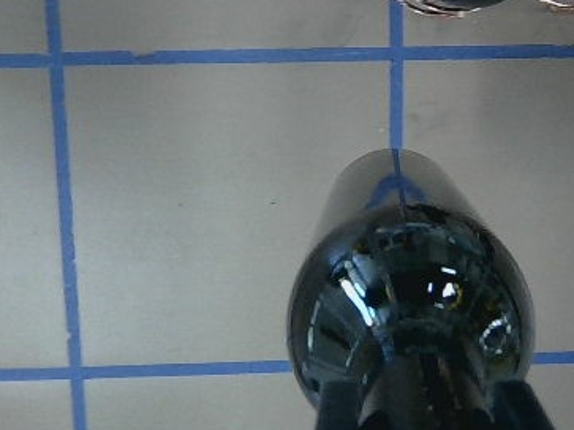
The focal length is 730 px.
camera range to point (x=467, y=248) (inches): 8.2
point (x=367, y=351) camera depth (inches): 7.5
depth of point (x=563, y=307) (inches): 21.9
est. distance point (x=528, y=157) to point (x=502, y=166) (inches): 0.8
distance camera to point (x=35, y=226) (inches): 22.5
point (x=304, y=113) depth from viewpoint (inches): 21.1
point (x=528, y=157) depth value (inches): 20.9
